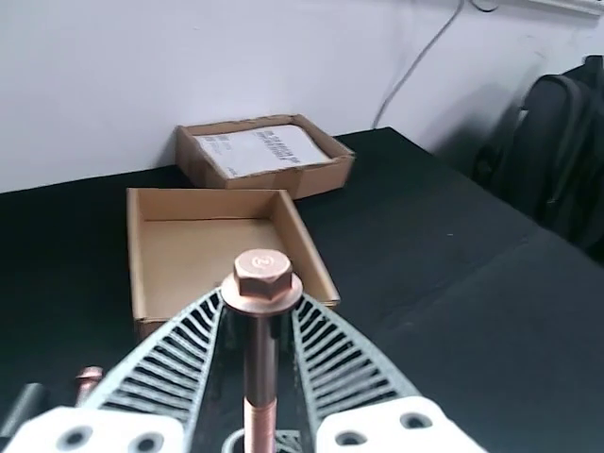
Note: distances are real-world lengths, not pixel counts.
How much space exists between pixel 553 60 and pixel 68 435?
46.40 inches

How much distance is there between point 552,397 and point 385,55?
0.480 metres

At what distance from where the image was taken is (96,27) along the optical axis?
0.371 m

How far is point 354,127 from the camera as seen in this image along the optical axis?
2.287 feet

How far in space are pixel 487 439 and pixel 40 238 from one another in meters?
0.408

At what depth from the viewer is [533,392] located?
0.406 metres

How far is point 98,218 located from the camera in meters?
0.407

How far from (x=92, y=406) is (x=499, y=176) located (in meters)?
0.923

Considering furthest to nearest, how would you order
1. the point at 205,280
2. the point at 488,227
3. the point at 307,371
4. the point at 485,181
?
the point at 485,181, the point at 488,227, the point at 205,280, the point at 307,371

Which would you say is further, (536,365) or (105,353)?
(536,365)

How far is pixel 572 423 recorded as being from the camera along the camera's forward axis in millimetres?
390

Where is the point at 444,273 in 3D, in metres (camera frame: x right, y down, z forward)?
(0.180, 0.064, 0.512)

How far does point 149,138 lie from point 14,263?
0.194 meters

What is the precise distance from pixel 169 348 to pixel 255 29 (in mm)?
442

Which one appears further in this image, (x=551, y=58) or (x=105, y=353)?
(x=551, y=58)

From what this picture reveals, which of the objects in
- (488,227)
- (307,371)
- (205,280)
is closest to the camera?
(307,371)

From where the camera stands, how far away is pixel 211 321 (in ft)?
0.346

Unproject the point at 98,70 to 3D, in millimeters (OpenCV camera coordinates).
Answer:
(-179, -138, 397)

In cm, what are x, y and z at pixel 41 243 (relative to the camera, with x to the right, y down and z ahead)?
(-21.3, 2.0, 36.3)

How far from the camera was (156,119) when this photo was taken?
18.32 inches

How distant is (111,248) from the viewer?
0.383 meters

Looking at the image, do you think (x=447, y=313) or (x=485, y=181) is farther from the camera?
(x=485, y=181)

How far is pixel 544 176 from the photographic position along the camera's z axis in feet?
2.673
